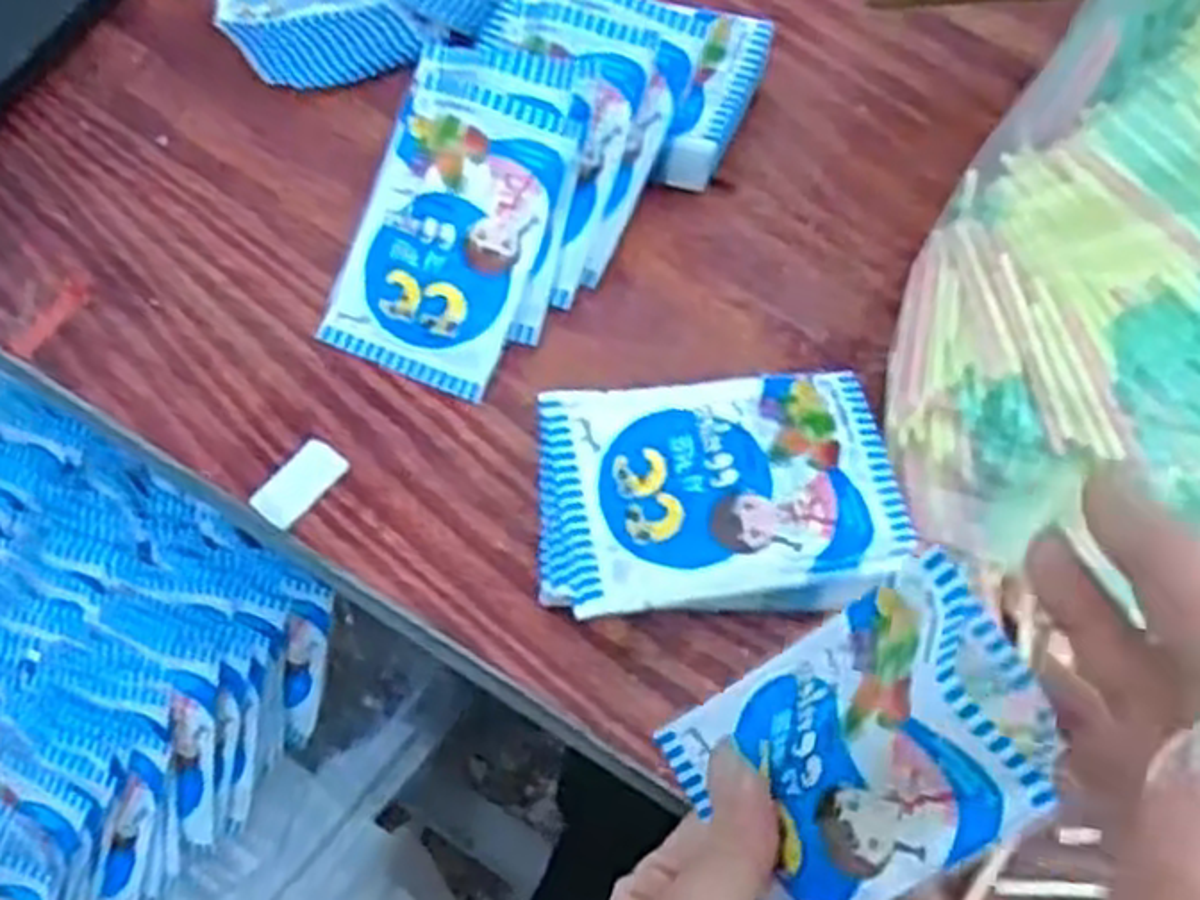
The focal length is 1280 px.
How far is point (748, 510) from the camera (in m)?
0.398
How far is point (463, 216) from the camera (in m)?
0.447
